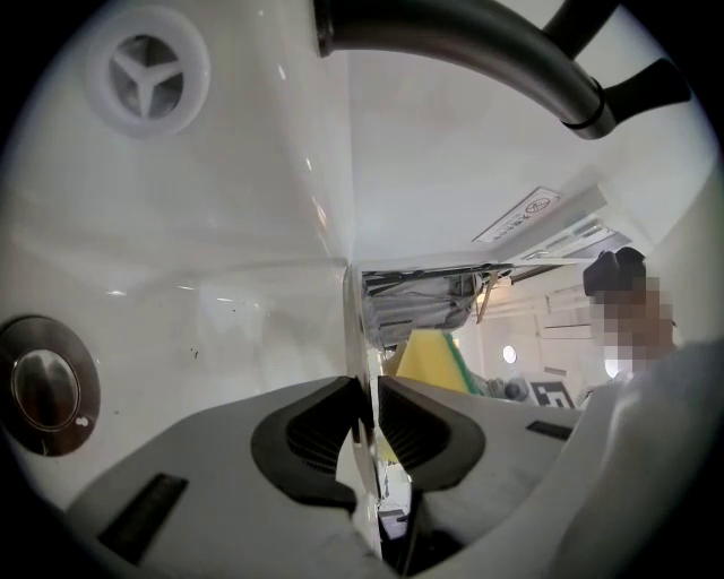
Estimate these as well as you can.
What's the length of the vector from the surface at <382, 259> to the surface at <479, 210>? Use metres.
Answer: 0.265 m
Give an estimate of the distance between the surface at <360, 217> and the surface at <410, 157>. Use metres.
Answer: 0.131 m
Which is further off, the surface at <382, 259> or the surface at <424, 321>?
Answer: The surface at <424, 321>
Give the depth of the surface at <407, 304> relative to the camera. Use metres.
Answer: 0.808 m
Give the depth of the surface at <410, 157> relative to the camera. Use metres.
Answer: 0.172 m
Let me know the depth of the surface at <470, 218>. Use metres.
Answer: 0.320 m
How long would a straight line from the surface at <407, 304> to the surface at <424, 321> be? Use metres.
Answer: 0.133 m
